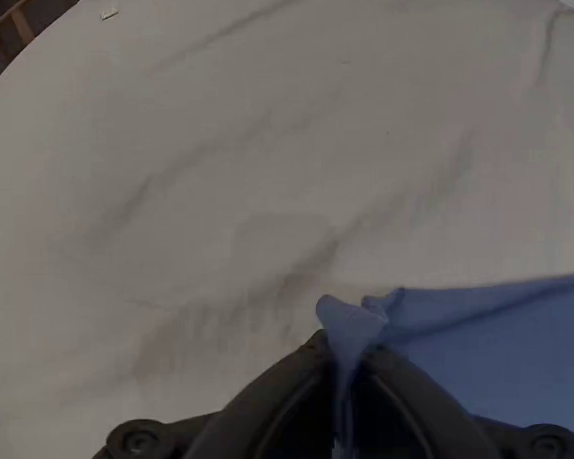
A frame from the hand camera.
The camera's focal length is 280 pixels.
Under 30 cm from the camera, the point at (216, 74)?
Yes.
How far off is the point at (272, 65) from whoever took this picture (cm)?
20.7 cm.
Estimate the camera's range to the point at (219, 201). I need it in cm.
15.9 cm.
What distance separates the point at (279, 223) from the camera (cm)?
15.1 cm.
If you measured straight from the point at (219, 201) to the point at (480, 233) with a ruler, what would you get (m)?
0.152 m.
